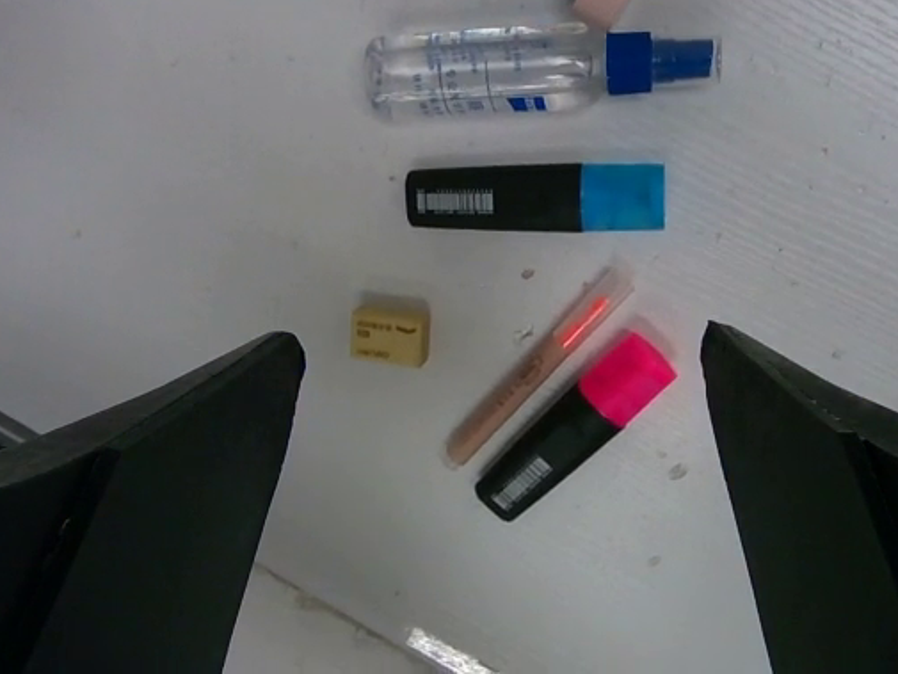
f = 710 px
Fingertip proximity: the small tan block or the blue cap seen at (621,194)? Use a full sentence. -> Weighing the small tan block against the blue cap seen at (621,194), the one closer to the hand is the blue cap.
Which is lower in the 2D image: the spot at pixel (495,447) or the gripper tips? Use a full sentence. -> In the 2D image, the spot at pixel (495,447) appears lower than the gripper tips.
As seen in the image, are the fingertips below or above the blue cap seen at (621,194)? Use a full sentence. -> In the image, the fingertips are below the blue cap seen at (621,194).
